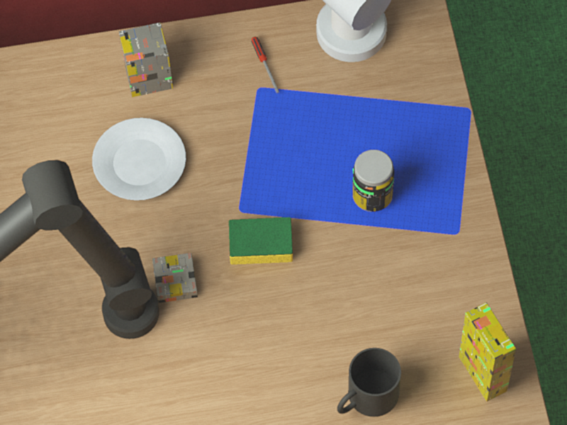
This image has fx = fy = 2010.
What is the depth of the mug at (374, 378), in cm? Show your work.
Actual span ~ 11.5 cm
Edge pixels: (364, 414), (383, 349)
Span in the image = sqrt((383 - 364)**2 + (414 - 349)**2) = 68 px
Depth = focal length * actual span / span in the image = 2010 * 11.5 / 68 = 339.9 cm
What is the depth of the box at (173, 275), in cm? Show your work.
Actual span ~ 7.7 cm
Edge pixels: (171, 256), (177, 299)
Span in the image = sqrt((177 - 171)**2 + (299 - 256)**2) = 43 px
Depth = focal length * actual span / span in the image = 2010 * 7.7 / 43 = 359.9 cm
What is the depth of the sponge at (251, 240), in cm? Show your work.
Actual span ~ 10.6 cm
Edge pixels: (229, 242), (291, 239)
Span in the image = sqrt((291 - 229)**2 + (242 - 239)**2) = 62 px
Depth = focal length * actual span / span in the image = 2010 * 10.6 / 62 = 343.6 cm
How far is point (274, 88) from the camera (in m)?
3.608
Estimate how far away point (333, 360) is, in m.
3.376
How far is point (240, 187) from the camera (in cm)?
352.8
